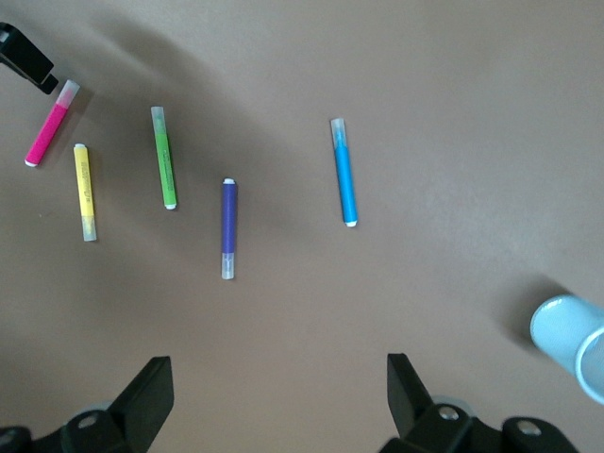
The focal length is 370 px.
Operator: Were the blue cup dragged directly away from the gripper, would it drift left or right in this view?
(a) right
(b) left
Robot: a
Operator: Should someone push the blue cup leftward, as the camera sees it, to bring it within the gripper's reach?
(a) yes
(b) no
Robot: a
